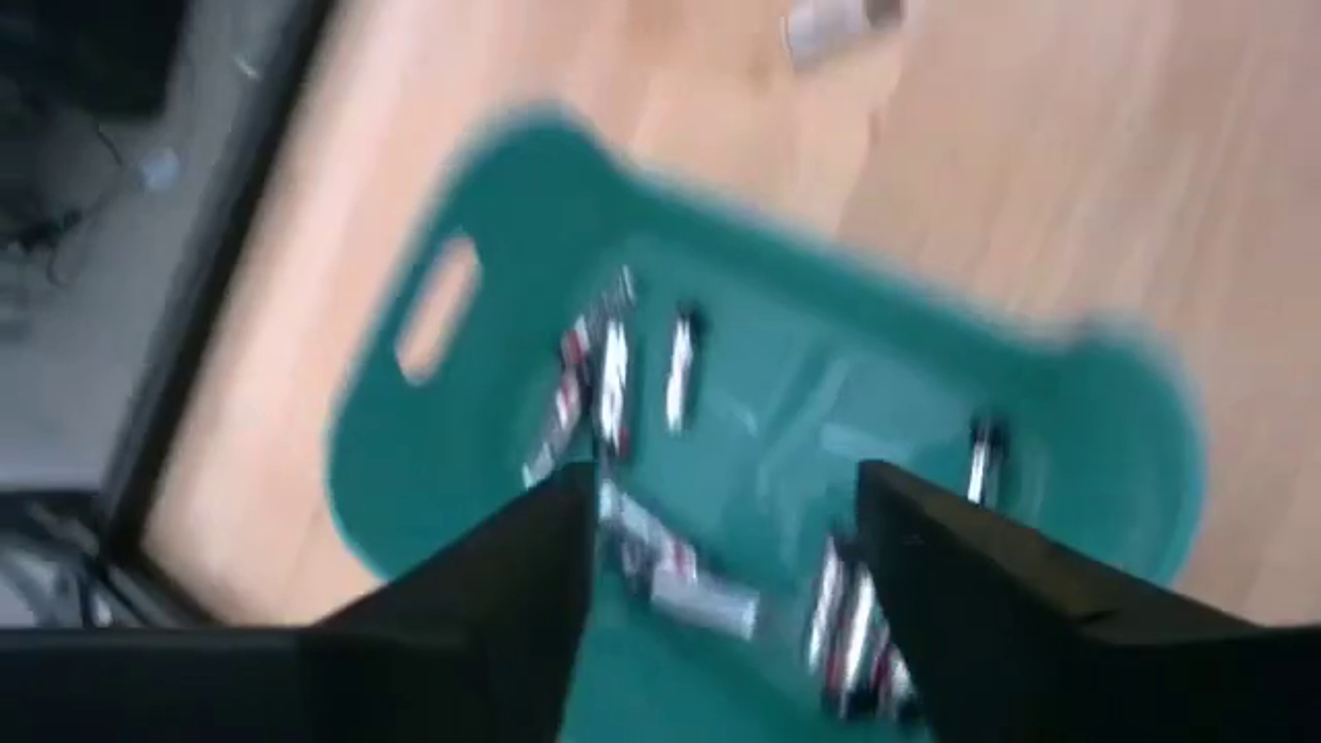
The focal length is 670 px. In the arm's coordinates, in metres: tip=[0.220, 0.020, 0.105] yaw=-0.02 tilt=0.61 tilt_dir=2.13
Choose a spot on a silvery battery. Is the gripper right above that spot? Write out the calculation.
Silvery battery: pixel (704, 601)
Going straight down, the gripper lands at: (828, 487)
Error right in the picture ≈ -0.041 m
Error up in the picture ≈ -0.039 m
Picture right, in the arm's axes = (cos(yaw), sin(yaw)) = (cos(-0.02), sin(-0.02)) = (1.000, -0.020)
Picture up, in the arm's axes = (-sin(yaw), cos(yaw)) = (0.020, 1.000)
Move = error right * picture right + error up * picture up = -0.041 * (1.000, -0.020) + (-0.039) * (0.020, 1.000) = (-0.042, -0.038) m
New position = tip + move = (0.220, 0.020) + (-0.042, -0.038) = (0.178, -0.018) m
Distance to move = sqrt((-0.042)^2 + (-0.038)^2) = 0.057 m
Lined up (within 0.02 m)? 0.057 >= 0.02, so no
